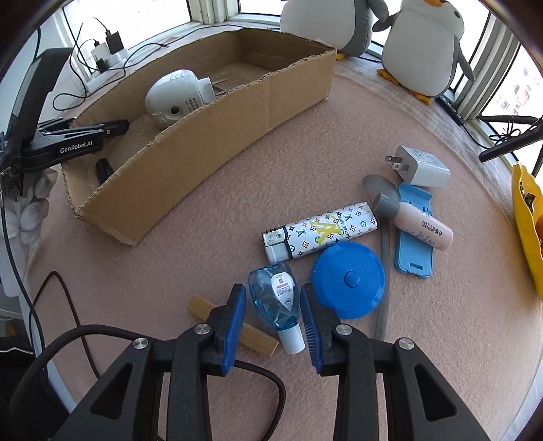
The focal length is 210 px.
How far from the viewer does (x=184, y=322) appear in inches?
4.88

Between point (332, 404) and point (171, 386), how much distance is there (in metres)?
0.114

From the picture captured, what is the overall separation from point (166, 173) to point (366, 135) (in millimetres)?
183

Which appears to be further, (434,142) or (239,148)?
(434,142)

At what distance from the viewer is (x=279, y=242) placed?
13.2 cm

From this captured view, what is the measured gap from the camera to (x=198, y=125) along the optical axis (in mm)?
107

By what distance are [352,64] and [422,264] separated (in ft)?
1.094

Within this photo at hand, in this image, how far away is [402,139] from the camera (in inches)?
7.07

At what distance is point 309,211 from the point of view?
0.150m

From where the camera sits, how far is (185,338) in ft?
0.225

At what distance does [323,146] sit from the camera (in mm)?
171

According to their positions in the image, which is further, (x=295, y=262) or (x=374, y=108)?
(x=374, y=108)

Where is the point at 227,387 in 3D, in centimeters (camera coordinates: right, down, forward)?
(-3.0, 9.9, 10.9)

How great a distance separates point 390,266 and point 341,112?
165mm

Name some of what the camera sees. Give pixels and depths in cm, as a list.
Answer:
- tan wooden stick [261,341]: 11.2 cm
- white cap [292,340]: 11.1 cm
- grey cap [387,206]: 12.9 cm
- white monogram-printed lighter [326,231]: 13.4 cm
- white plug charger [421,166]: 13.1 cm
- round blue plastic disc [350,283]: 11.9 cm

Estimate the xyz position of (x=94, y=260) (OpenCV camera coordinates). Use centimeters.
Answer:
(-16.0, 2.2, 13.7)

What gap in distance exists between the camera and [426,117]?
0.203 meters
